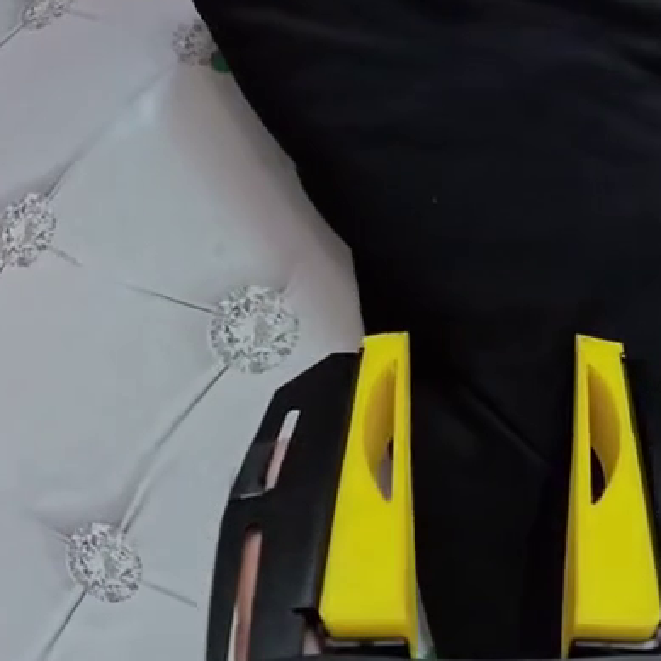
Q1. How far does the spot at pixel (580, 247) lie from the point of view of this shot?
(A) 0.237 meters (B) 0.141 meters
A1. B

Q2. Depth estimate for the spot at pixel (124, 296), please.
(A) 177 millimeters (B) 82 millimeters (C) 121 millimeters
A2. A

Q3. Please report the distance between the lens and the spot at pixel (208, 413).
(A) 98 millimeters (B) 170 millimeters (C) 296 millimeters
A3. B

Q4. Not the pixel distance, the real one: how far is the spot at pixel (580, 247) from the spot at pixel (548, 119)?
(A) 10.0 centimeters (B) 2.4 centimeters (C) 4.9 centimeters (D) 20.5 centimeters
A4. C

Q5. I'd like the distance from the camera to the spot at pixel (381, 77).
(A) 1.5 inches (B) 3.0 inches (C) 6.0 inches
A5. C

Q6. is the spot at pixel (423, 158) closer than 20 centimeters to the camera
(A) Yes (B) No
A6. A

